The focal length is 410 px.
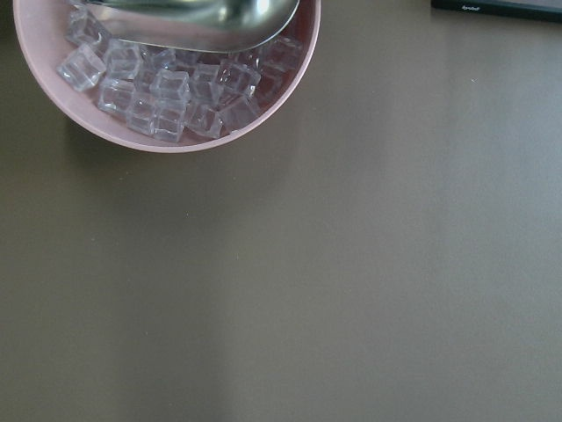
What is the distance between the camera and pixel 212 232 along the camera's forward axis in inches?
14.36

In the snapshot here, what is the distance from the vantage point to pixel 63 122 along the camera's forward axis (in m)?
0.360

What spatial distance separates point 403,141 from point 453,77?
0.077m

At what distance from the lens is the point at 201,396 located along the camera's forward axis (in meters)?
0.361

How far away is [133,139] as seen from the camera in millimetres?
292

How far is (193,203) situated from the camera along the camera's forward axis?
14.35 inches

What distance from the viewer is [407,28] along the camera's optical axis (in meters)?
0.377

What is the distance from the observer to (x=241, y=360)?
1.193ft

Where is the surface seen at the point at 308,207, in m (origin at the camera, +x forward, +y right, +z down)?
(0.369, 0.024, -0.002)

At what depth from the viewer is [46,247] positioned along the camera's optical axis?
0.357m

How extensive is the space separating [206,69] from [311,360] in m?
0.264

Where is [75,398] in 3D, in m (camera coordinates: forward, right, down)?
(0.355, -0.182, 0.166)

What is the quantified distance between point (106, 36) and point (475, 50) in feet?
1.057

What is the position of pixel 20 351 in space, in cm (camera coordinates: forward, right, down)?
(35.4, -22.9, 12.4)

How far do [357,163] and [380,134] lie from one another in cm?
3.4

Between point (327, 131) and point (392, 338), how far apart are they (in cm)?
19.8

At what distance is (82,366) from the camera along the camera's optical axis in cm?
35.6

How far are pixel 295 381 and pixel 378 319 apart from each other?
0.305 ft
